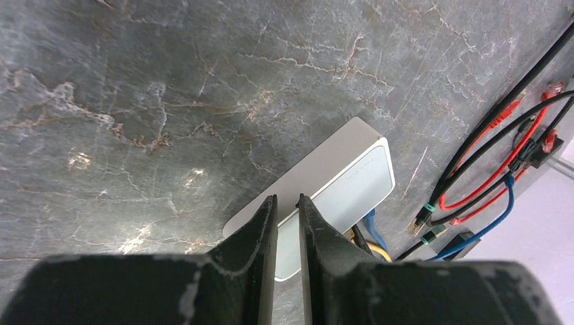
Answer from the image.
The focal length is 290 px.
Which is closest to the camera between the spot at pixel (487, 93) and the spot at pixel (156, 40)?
The spot at pixel (156, 40).
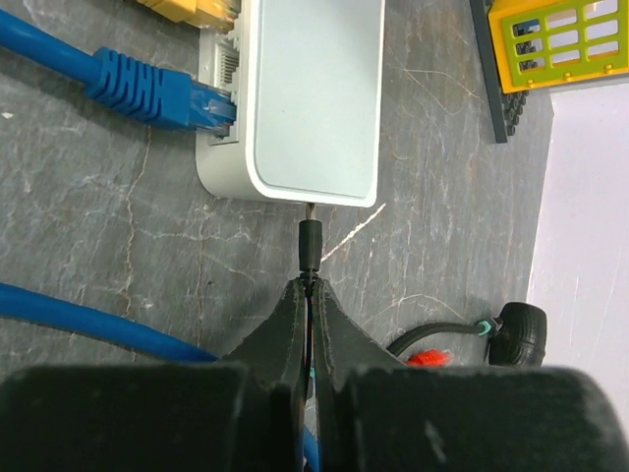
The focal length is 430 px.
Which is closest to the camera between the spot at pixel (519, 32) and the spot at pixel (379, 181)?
The spot at pixel (379, 181).
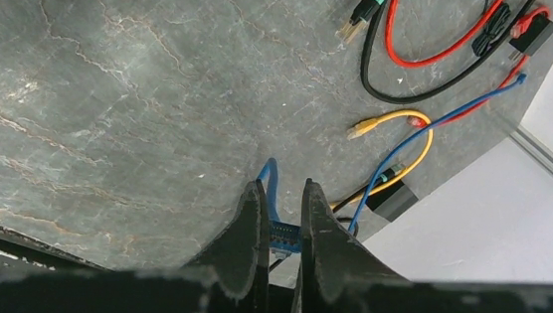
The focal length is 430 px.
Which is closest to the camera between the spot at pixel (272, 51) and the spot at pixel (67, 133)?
The spot at pixel (67, 133).
